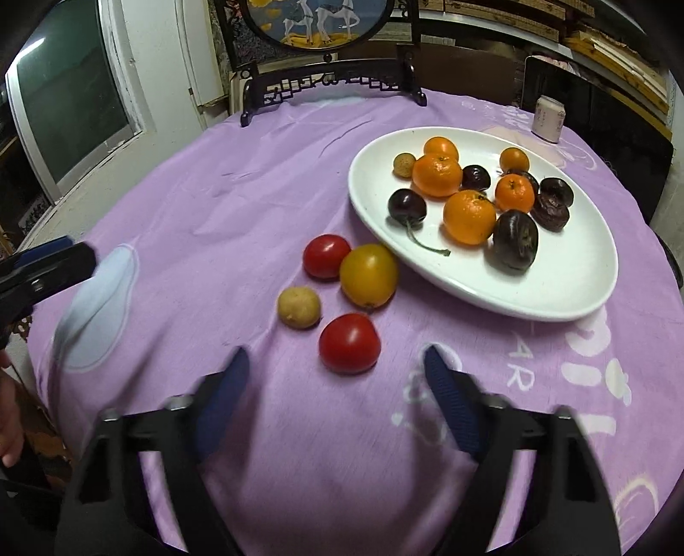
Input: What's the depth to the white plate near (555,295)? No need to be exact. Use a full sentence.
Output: The camera's distance to the white plate near (555,295) comes out to 14 centimeters.
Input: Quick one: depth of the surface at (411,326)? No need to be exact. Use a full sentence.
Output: The distance between the lens and the surface at (411,326) is 15 centimeters.
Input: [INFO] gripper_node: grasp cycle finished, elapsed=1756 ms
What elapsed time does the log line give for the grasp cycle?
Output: 1756 ms
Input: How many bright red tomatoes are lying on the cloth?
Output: There are two bright red tomatoes on the cloth.
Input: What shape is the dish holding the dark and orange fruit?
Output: A rounded oval
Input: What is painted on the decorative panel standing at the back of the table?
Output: Pale long-legged animals
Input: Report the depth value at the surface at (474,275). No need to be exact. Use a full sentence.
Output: The estimated depth of the surface at (474,275) from the camera is 16 centimeters.
